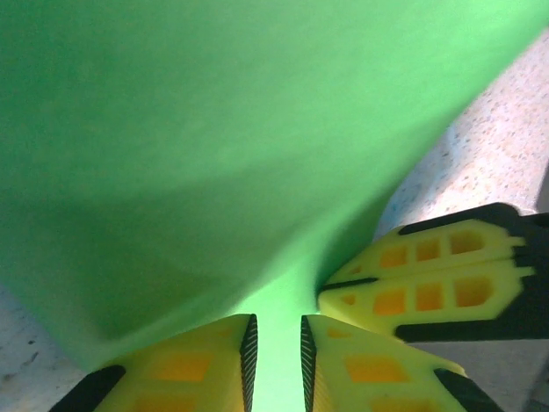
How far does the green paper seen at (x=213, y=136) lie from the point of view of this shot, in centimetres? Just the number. 7.4
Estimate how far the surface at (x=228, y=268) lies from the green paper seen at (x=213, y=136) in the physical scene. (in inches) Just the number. 1.4
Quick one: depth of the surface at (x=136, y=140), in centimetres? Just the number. 6.3
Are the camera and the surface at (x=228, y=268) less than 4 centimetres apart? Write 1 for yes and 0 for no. 0
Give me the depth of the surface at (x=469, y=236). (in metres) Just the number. 0.112
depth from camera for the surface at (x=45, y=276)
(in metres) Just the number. 0.062
